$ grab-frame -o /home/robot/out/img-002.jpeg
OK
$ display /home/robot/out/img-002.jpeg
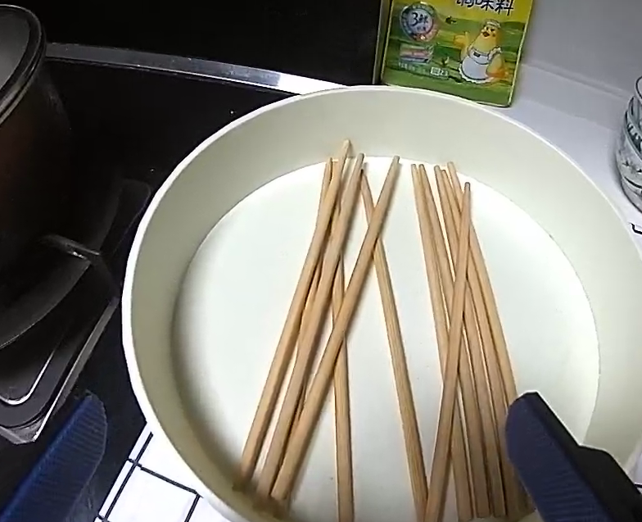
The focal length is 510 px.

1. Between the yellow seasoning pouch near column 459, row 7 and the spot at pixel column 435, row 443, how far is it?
0.360 m
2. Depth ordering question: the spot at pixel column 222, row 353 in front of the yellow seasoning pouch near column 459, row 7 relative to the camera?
yep
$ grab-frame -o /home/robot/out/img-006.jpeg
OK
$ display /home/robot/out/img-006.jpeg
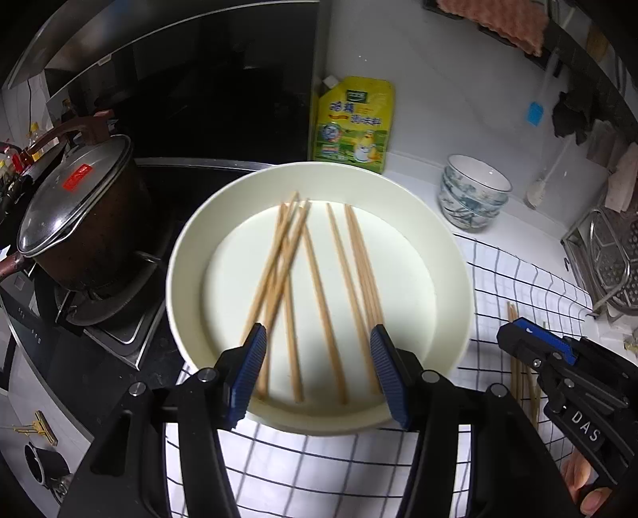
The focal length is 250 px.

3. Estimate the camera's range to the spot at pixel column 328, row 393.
0.198 m
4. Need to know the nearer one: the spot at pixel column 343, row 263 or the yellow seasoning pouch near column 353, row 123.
the spot at pixel column 343, row 263
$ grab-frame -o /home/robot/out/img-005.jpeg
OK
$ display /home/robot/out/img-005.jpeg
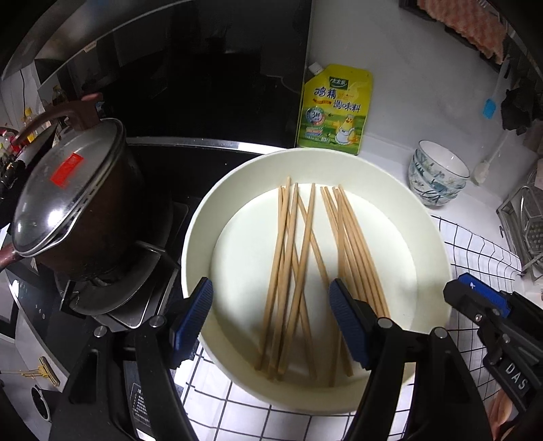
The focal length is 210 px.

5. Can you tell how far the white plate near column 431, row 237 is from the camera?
0.208 m
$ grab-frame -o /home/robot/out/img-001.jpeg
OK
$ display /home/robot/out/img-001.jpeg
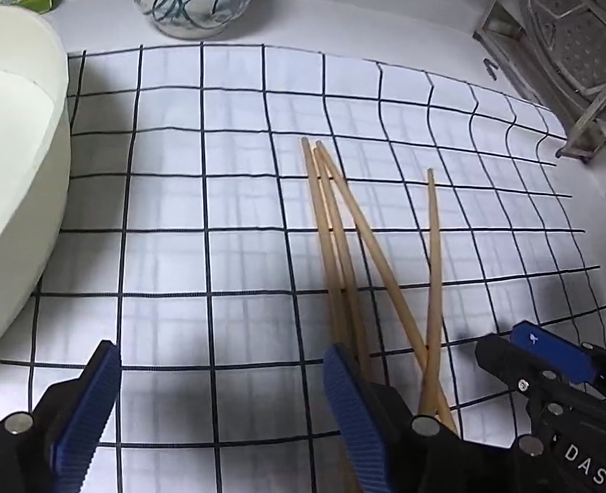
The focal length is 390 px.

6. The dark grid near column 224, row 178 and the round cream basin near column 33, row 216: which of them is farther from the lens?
the dark grid
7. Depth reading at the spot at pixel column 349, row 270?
0.229 m
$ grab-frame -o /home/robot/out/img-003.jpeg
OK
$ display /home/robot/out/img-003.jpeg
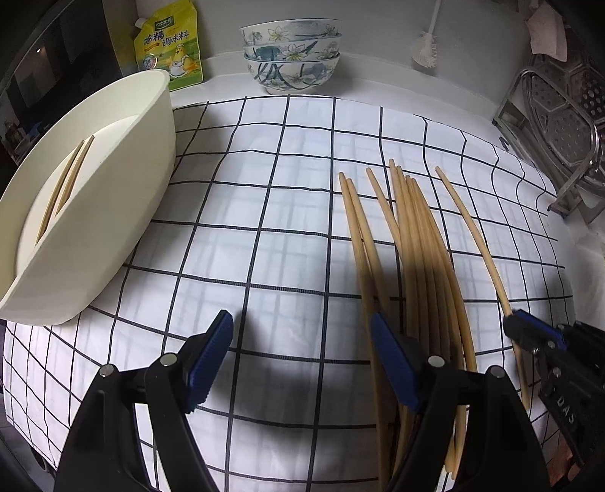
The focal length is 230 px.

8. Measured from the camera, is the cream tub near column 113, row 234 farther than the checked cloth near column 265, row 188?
nope
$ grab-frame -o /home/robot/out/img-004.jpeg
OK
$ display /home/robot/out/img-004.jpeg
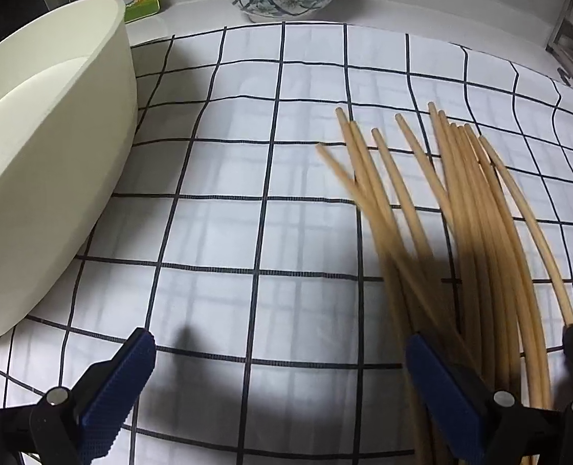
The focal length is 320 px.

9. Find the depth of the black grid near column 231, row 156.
0.172 m
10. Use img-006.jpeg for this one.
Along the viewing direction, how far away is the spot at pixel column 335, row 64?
0.301 m
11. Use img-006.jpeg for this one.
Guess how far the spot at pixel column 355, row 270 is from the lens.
0.275 m
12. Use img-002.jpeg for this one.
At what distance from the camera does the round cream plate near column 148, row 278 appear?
0.256 m
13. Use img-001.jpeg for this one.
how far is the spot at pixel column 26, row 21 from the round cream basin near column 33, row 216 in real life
0.152 m
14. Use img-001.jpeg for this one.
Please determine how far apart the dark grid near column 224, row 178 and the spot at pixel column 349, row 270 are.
0.097 m
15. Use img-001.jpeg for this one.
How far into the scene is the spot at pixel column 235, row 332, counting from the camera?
0.197 m
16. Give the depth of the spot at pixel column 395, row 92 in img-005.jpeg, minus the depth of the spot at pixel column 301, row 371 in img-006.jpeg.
0.069 m
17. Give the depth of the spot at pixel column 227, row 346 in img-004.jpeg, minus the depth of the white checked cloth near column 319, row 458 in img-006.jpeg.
-0.056 m
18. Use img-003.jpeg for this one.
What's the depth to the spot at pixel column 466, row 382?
0.060 m
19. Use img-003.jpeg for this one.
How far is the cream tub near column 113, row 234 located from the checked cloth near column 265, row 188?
0.115 m
